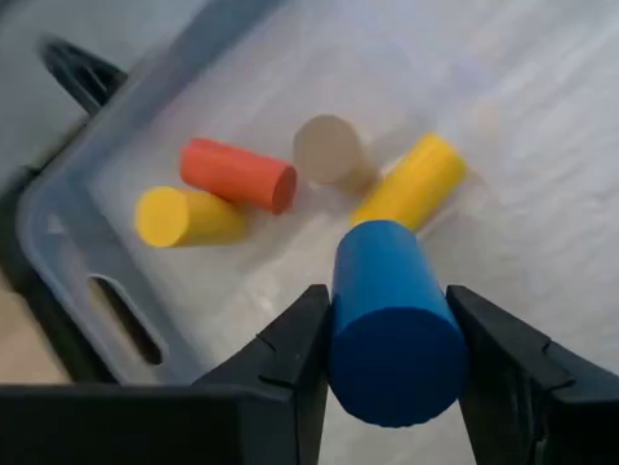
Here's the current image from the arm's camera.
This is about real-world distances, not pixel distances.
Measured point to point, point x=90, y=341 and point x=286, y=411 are 26 centimetres apart.
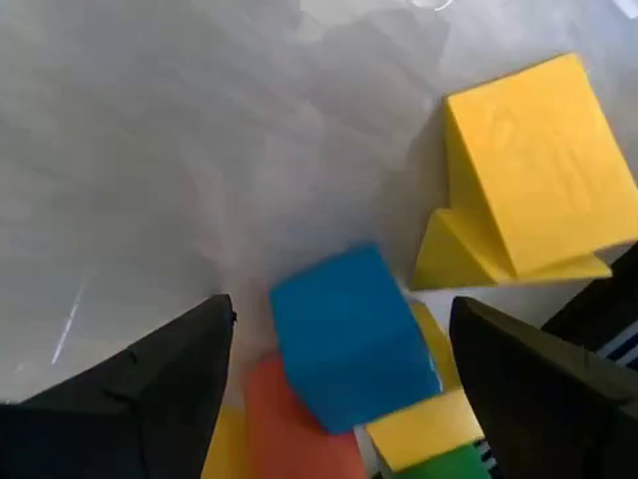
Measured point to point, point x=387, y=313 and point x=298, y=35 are 6 centimetres apart.
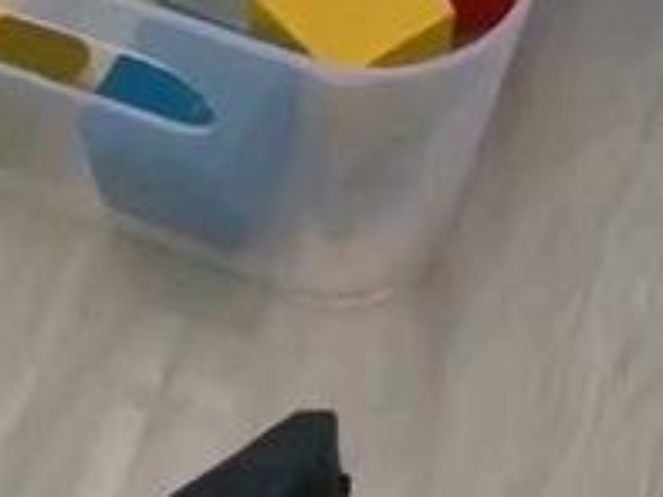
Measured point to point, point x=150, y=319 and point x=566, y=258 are 8 centimetres apart.
